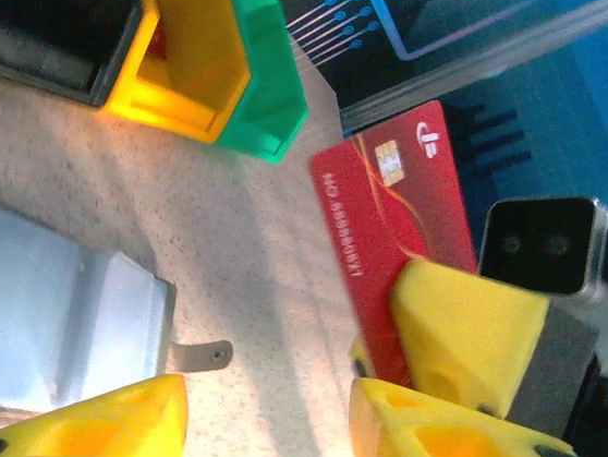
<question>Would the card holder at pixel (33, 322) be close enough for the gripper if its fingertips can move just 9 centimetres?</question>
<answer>No</answer>
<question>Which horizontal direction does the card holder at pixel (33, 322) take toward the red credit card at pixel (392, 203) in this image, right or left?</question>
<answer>right</answer>
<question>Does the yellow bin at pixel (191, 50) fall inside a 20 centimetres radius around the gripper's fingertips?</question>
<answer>No</answer>
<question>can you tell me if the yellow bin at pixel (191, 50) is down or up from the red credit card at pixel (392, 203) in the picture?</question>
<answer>up</answer>
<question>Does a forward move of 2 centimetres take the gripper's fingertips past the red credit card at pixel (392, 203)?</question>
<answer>No</answer>
